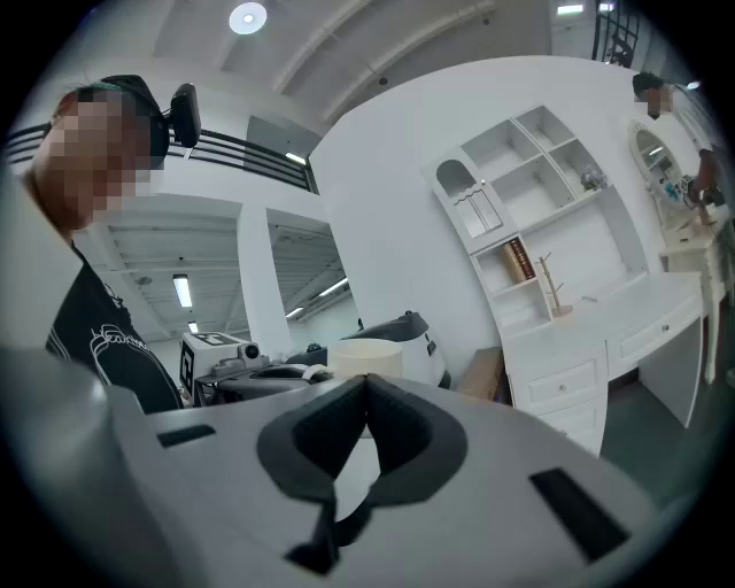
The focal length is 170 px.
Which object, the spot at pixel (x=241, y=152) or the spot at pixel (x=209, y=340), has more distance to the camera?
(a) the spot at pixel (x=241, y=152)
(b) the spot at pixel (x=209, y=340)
a
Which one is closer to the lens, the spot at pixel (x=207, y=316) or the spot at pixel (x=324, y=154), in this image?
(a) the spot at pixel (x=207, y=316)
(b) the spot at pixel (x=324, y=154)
b
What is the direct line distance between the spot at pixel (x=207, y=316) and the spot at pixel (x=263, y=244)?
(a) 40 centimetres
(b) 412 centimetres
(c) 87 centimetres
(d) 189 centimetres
b
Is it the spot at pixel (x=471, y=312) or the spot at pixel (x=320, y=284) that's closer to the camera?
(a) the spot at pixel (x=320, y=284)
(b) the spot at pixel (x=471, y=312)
b
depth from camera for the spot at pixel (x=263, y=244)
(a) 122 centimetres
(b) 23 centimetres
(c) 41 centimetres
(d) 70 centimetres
a
